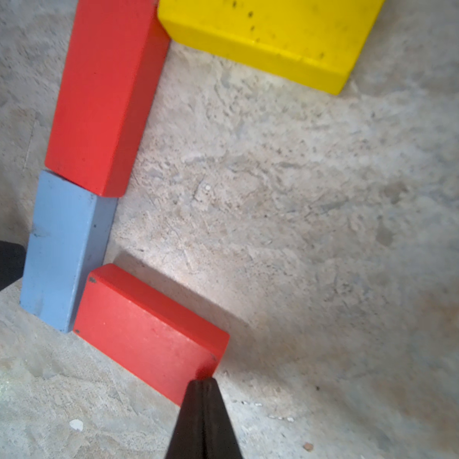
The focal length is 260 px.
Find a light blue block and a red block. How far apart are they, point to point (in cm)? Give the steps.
Light blue block: pixel (74, 215), depth ≈ 10.2 cm
Red block: pixel (155, 338), depth ≈ 9.7 cm
Difference in the image plane ≈ 5.5 cm
Depth difference = 10.2 - 9.7 = 0.5 cm
Straight-line distance = √(difference in the image plane² + depth difference²) = √(5.5² + 0.5²) = 5.5 cm
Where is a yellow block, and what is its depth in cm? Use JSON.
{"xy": [301, 40], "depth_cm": 7.2}
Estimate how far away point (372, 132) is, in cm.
8.1
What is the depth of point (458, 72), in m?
0.07
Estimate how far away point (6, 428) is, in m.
0.16
